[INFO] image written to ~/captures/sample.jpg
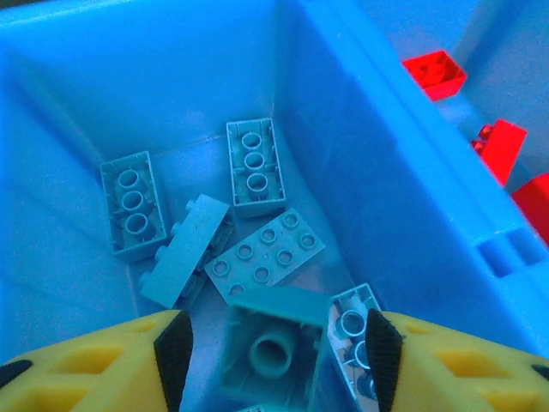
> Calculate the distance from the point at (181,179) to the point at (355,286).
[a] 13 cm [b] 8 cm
[a] 13 cm
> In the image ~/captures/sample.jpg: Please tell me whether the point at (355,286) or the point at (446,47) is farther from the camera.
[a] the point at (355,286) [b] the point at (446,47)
[b] the point at (446,47)
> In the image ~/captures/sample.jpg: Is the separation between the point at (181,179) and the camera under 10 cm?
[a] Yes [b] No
[b] No
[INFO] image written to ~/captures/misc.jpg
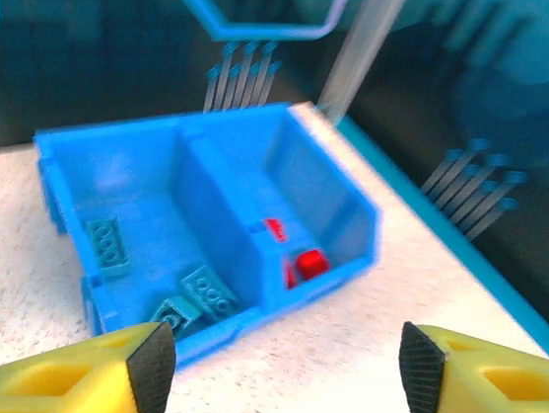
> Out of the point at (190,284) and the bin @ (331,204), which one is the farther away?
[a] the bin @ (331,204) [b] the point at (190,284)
[a] the bin @ (331,204)
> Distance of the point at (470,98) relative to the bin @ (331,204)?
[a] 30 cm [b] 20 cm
[a] 30 cm
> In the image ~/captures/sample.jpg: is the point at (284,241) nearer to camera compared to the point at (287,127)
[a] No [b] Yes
[b] Yes
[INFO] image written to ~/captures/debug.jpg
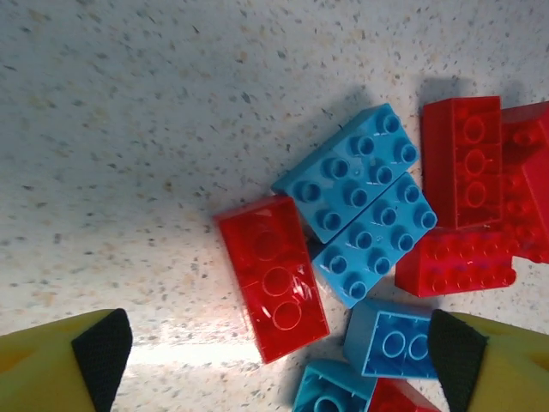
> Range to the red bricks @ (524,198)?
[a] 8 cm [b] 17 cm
[b] 17 cm
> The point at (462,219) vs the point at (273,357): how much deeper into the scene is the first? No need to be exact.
3 cm
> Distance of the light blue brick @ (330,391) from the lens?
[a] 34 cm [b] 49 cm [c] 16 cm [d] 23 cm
[c] 16 cm
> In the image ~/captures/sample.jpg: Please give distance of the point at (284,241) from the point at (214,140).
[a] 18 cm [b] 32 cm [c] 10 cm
[c] 10 cm
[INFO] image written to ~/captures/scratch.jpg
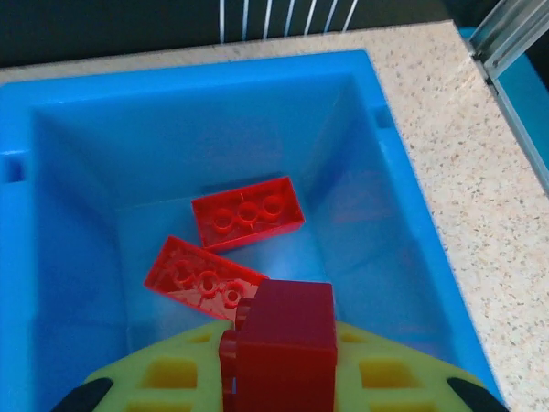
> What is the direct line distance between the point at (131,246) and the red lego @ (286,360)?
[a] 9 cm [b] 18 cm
[b] 18 cm
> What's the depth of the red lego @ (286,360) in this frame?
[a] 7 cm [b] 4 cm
[a] 7 cm
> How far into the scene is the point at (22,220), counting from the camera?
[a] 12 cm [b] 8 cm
[a] 12 cm
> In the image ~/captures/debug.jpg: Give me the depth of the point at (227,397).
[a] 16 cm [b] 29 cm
[a] 16 cm
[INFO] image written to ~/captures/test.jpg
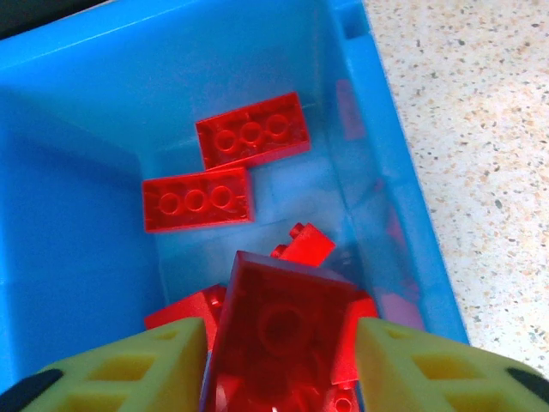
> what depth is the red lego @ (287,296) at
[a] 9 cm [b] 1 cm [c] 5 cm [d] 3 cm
[a] 9 cm
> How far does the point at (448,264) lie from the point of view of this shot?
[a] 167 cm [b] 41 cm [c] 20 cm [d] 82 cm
[c] 20 cm
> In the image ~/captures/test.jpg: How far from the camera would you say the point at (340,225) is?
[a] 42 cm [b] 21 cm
[b] 21 cm
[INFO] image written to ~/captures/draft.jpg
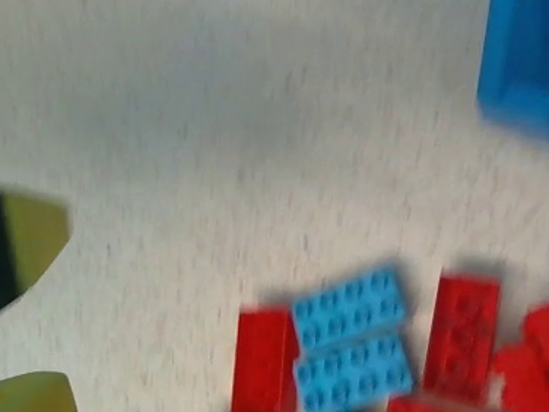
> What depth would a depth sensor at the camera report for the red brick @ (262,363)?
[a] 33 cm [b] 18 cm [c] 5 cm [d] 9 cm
[a] 33 cm
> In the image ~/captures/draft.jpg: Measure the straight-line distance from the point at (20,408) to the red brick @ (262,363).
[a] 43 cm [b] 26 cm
[b] 26 cm
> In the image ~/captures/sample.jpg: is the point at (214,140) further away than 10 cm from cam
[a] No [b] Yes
[b] Yes
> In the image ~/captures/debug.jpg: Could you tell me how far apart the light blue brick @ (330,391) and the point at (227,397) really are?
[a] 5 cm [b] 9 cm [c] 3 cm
[a] 5 cm
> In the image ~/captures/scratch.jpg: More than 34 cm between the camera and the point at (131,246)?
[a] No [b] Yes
[a] No
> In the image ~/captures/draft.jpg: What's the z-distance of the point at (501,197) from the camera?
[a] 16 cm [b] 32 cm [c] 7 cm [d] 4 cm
[b] 32 cm
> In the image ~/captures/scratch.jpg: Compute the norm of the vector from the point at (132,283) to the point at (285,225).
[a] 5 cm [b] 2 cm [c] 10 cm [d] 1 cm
[c] 10 cm
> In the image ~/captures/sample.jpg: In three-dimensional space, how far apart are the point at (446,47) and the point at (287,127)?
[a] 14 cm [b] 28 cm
[a] 14 cm
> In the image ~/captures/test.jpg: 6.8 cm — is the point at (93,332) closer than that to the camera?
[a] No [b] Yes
[a] No
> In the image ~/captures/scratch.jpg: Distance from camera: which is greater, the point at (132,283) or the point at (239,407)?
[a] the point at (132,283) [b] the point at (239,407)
[a] the point at (132,283)
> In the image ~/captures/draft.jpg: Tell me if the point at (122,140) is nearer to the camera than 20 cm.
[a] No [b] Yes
[a] No
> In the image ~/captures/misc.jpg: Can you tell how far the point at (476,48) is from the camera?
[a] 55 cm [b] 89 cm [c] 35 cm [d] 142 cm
[a] 55 cm
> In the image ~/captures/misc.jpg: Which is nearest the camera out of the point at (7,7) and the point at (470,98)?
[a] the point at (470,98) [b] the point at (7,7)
[b] the point at (7,7)
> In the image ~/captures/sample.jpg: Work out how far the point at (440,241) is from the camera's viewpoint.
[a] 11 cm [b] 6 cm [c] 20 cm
[a] 11 cm
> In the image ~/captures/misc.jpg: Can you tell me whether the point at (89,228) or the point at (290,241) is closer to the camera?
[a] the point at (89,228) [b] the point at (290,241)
[a] the point at (89,228)
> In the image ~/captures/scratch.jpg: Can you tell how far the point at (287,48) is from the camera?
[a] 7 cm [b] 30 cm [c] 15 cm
[b] 30 cm
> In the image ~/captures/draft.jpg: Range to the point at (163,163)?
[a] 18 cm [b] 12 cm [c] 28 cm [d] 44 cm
[d] 44 cm
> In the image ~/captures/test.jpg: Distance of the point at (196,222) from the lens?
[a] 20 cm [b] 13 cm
[a] 20 cm
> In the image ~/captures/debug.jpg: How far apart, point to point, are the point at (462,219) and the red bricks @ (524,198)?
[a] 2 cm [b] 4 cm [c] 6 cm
[b] 4 cm
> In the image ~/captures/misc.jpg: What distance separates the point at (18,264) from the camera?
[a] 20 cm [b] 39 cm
[b] 39 cm
